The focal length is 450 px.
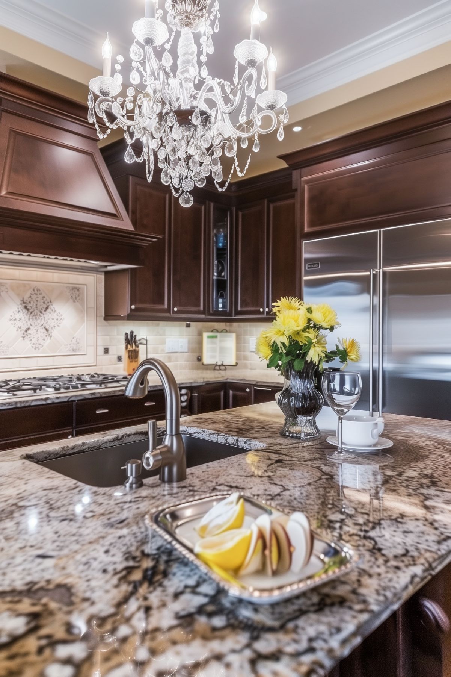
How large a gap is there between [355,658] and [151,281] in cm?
308

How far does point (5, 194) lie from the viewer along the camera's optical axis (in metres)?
2.46

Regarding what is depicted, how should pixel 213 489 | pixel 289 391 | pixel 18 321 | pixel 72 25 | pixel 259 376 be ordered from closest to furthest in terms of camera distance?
pixel 213 489
pixel 289 391
pixel 72 25
pixel 18 321
pixel 259 376

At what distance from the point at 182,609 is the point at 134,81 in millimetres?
1953

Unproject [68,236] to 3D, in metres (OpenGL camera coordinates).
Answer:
(-0.96, 0.62, -2.77)

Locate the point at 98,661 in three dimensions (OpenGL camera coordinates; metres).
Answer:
(-0.13, -0.33, -0.47)

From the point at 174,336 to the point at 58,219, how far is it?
174cm

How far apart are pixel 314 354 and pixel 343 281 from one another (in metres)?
1.79

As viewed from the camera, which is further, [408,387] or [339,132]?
[339,132]

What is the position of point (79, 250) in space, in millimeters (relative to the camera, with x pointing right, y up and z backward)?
(-910, 547, -2828)

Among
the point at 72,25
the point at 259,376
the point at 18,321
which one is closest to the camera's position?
the point at 72,25

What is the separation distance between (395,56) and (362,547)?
2.99m

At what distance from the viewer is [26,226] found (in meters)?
2.56

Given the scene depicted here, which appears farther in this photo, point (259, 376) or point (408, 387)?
point (259, 376)

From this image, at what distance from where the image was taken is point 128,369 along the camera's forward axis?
366 centimetres

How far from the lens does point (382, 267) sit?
9.32 feet

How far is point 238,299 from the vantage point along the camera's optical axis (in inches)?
166

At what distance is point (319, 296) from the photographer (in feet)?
10.4

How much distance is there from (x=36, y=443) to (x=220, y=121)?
76.9 inches

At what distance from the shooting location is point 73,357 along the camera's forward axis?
342 cm

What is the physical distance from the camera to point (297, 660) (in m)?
0.47

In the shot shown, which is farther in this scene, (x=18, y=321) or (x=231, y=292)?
(x=231, y=292)

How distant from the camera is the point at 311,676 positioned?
0.45m
